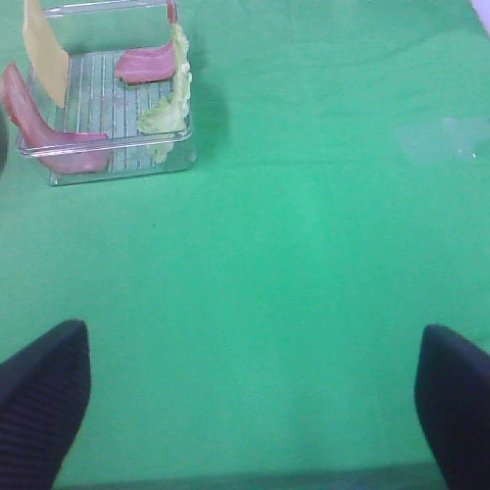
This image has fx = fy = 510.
> How distant is the cheese at (44, 50) from the gripper fingertips? Use mm.
431 mm
